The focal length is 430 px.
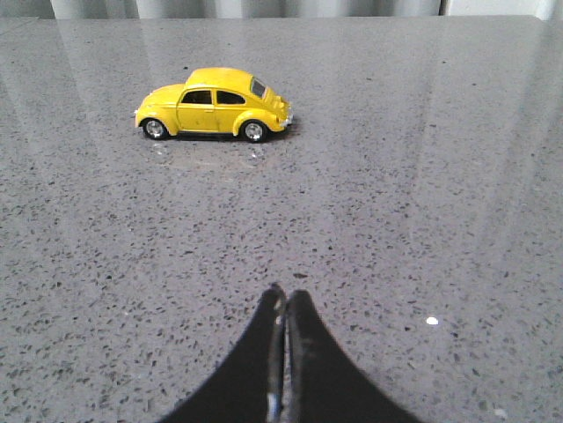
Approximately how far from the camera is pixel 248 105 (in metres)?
0.291

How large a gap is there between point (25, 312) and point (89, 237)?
0.159 feet

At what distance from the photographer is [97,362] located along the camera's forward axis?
159 millimetres

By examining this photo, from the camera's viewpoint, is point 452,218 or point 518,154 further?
point 518,154

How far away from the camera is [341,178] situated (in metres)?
0.259

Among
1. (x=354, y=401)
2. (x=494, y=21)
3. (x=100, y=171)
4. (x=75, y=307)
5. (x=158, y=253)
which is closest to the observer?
(x=354, y=401)

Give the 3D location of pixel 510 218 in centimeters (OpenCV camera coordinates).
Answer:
(11.6, 0.9, 22.4)

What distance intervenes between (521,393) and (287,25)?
0.518 metres

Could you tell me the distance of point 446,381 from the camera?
15.1 centimetres

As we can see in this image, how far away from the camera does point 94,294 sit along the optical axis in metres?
0.186

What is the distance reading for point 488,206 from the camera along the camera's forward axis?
0.232 m

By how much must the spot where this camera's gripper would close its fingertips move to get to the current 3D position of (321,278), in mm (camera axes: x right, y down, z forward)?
(16, 2, 74)

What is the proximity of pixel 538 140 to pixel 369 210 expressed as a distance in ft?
0.479

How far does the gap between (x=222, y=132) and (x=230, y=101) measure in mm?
23

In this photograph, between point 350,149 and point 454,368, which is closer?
point 454,368

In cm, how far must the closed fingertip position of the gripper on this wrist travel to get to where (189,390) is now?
5.7

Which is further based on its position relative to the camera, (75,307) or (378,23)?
(378,23)

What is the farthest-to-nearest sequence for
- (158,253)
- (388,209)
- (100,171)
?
(100,171)
(388,209)
(158,253)

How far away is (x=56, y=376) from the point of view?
6.10 inches

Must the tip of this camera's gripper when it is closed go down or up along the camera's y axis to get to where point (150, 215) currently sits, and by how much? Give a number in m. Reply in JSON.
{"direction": "up", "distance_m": 0.025}

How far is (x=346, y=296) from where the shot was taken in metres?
0.183

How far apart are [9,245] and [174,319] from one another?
0.103 meters

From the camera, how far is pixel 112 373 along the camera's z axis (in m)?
0.155

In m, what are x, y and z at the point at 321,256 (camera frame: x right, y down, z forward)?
(0.017, 0.026, 0.203)

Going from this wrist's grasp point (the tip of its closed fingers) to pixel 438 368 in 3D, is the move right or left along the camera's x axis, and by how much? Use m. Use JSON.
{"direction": "right", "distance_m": 0.054}

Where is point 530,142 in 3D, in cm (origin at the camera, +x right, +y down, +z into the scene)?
(16.4, -4.0, 29.0)
